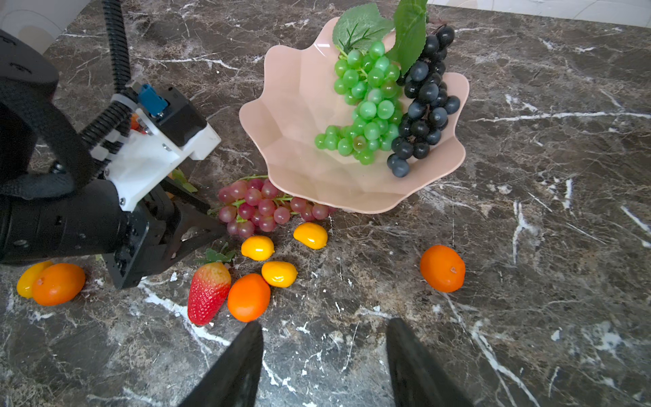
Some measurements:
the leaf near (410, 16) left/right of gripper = right
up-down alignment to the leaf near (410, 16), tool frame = 0.140 m up
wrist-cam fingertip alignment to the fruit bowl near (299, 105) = 0.031 m to the left, 0.057 m up
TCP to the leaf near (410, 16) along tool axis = 0.217 m
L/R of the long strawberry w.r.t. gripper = left
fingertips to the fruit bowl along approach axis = 0.274 m
